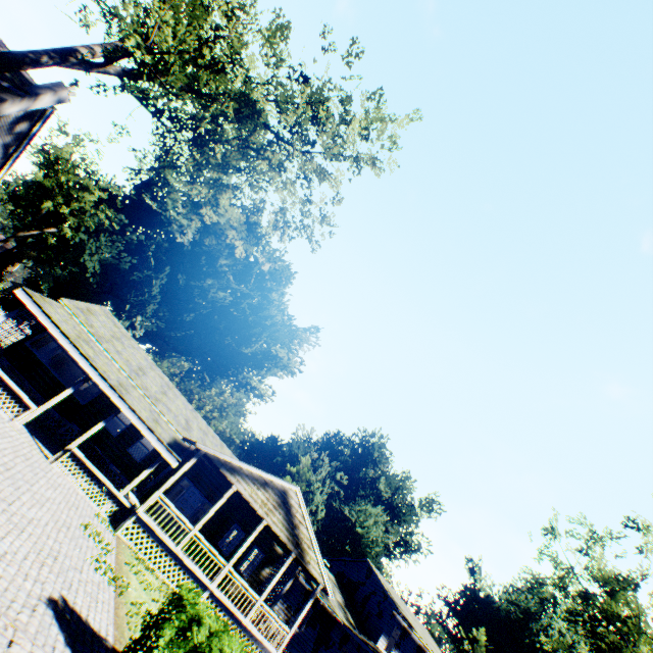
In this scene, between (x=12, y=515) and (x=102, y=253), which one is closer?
(x=12, y=515)

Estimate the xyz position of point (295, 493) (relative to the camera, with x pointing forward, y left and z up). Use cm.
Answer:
(1822, 174, -931)

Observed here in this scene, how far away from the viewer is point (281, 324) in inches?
1957

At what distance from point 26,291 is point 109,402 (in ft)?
25.0

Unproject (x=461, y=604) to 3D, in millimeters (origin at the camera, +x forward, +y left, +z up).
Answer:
(68312, -28286, -58172)

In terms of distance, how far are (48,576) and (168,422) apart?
40.4ft

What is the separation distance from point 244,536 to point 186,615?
1642cm

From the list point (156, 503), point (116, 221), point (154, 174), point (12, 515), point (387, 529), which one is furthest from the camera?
point (387, 529)

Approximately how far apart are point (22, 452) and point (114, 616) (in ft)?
23.6

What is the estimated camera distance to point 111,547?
11953 millimetres

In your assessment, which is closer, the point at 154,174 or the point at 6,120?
the point at 6,120

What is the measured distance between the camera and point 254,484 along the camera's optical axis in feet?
56.3

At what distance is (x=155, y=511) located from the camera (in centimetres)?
1894

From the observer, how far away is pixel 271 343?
4691 centimetres

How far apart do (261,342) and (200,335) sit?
347 inches

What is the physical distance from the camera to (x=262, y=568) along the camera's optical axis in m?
21.1

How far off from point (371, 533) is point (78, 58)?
159ft

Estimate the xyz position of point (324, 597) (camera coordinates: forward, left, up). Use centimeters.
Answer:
(2447, 11, -2030)

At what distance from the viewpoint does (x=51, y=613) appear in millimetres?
6238

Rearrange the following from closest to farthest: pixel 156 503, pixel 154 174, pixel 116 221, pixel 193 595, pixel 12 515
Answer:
pixel 193 595 → pixel 12 515 → pixel 156 503 → pixel 116 221 → pixel 154 174

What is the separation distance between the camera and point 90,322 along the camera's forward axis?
18.8m

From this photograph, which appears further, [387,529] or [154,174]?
[387,529]

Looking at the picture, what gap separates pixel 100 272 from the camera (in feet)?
132
